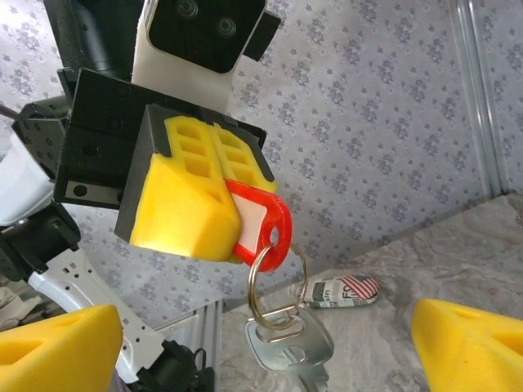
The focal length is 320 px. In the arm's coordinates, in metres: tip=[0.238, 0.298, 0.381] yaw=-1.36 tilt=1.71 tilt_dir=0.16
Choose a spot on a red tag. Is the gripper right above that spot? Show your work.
Red tag: at (260, 214)
Spot straight below the gripper: (266, 317)
Offset right in the picture ≈ 0.009 m
Offset up in the picture ≈ 0.008 m
Picture right, in the arm's axes = (cos(yaw), sin(yaw)) = (cos(-1.36), sin(-1.36)) = (0.209, -0.978)
Picture up, in the arm's axes = (-sin(yaw), cos(yaw)) = (0.978, 0.209)
Move = offset right × picture right + offset up × picture up = 0.009 × (0.209, -0.978) + 0.008 × (0.978, 0.209) = (0.010, -0.007) m
Target = tip + move = (0.238, 0.298) + (0.010, -0.007) = (0.248, 0.291) m
Length of the move = √(0.010² + (-0.007)²) = 0.012 m
Lined up (within 0.02 m)? 0.012 < 0.02, so yes
